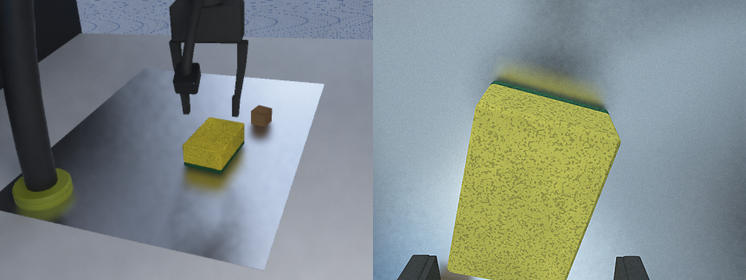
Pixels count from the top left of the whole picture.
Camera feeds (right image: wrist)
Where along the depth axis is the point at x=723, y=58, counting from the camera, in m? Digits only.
0.173
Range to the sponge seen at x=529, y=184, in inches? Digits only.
6.2
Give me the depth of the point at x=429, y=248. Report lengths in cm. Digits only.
22.6
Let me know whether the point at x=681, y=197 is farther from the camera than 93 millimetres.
yes
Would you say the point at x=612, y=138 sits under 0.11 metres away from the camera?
no
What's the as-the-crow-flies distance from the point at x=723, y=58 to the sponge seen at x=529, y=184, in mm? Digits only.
124
